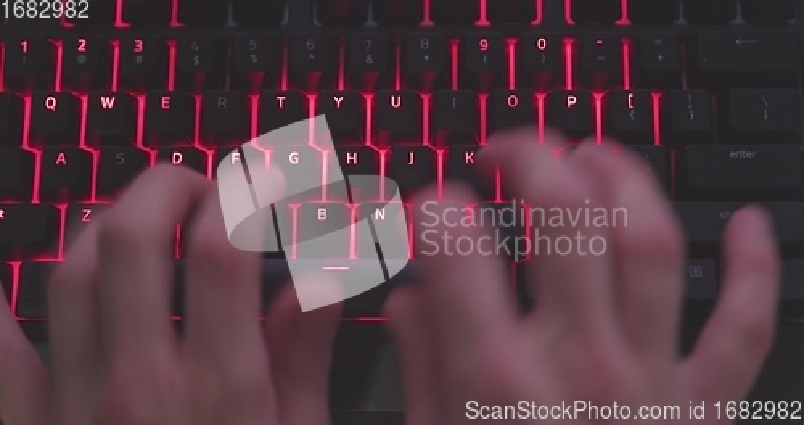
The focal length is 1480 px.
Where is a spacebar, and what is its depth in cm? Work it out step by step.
Location: (338, 269)
Edges: (174, 279), (412, 276)
Apparent size = √((412 − 174)² + (279 − 276)²) = 238 px
Actual size ≈ 7.8 cm
Depth = focal length × actual size / apparent size = 1480 × 7.8 / 238 = 48.5 cm
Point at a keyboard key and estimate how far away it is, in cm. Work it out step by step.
Location: (764, 115)
Edges: (729, 111), (799, 118)
Apparent size = √((799 − 729)² + (118 − 111)²) = 70 px
Actual size ≈ 2.3 cm
Depth = focal length × actual size / apparent size = 1480 × 2.3 / 70 = 48.6 cm
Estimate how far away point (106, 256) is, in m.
0.462
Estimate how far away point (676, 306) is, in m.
0.469
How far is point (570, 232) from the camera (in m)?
0.470
